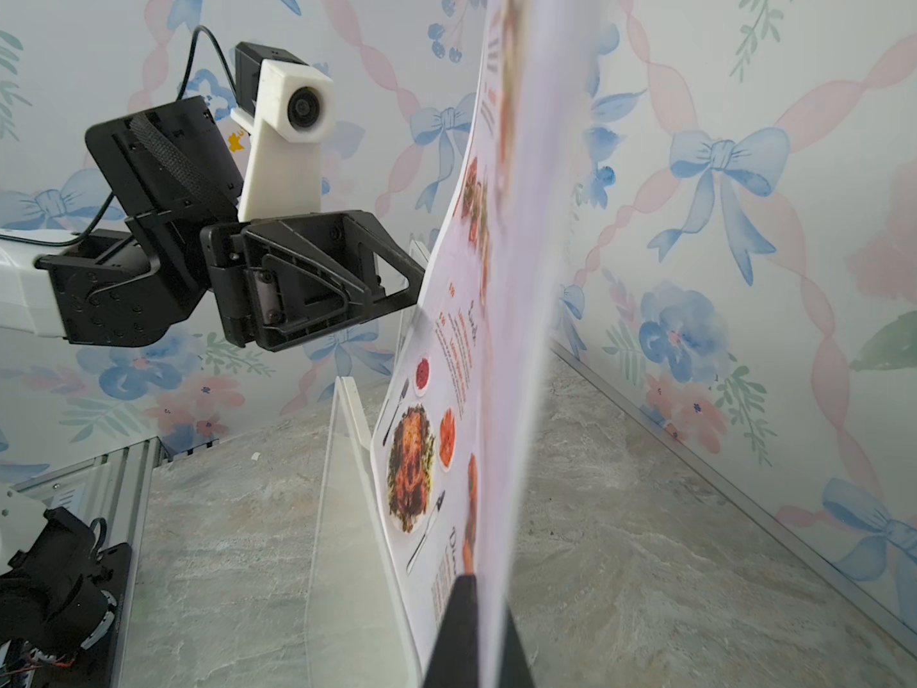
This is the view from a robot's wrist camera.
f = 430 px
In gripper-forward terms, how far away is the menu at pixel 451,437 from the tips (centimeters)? About 5.5 cm
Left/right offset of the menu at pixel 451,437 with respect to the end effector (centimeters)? Left by 1.4 cm
